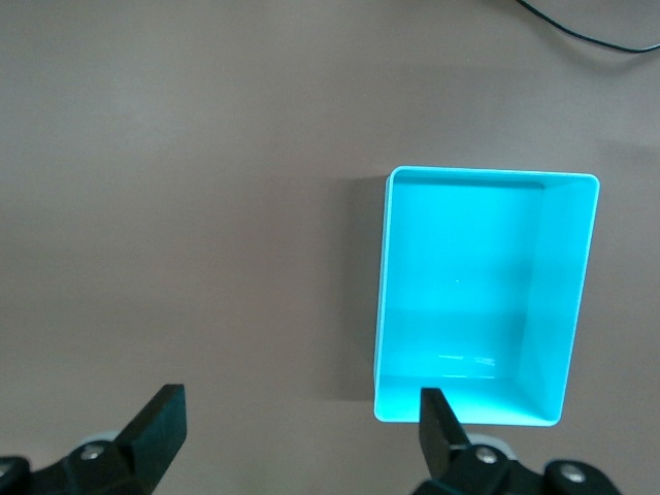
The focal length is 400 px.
Query: From where the camera is, is the spot at column 203, row 315 the more distant one compared to the bin seen at column 382, row 310? True or false?
Result: true
Query: the spot at column 620, row 382 further than 100 centimetres from cam
True or false?
Result: false
Query: How far does the camera sit from the spot at column 560, row 242? Roughly is fine.
Result: 52 centimetres
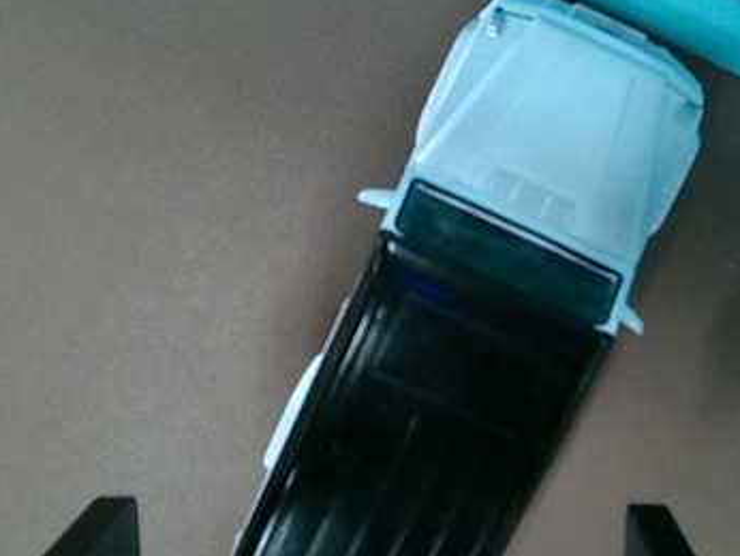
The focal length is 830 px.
Query: From where the camera is, is the spot at column 118, row 174 the more distant one compared to the white jeep toy seen at column 482, row 323? True or false?
Result: true
Query: the spot at column 721, row 50 further than 9 centimetres from cam
True or false?
Result: true
Query: How far does the camera sit from the spot at column 317, row 439? Roughly is fine.
Result: 15 centimetres
